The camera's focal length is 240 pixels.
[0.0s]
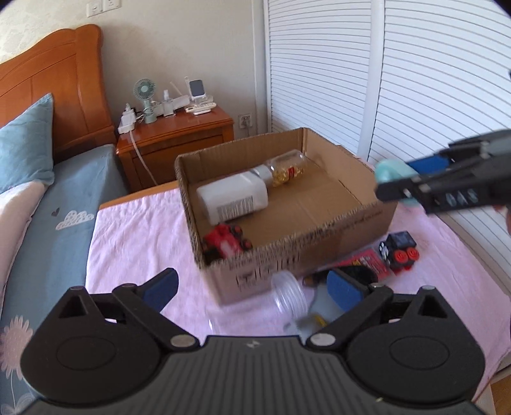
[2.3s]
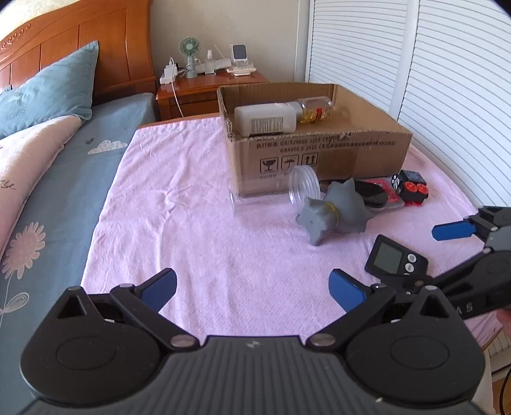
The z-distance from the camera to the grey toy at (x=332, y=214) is 21.2 cm.
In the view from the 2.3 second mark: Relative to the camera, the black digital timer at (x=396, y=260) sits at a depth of 20.8 cm.
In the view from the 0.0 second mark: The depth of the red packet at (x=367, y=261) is 27.1 cm.
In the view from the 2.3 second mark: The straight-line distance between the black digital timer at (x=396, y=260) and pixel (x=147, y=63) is 116.3 cm.
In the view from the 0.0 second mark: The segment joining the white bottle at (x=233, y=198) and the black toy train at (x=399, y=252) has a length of 22.5 cm.
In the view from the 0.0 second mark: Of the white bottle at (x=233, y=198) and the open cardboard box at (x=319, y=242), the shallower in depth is the open cardboard box.
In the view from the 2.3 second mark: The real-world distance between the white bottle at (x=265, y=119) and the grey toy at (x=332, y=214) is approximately 18.9 cm.
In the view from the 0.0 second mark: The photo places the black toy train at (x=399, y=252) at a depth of 25.3 cm.
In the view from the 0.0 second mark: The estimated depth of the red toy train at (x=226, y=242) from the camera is 25.9 cm.
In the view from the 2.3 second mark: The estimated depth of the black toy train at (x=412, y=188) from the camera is 25.7 cm.
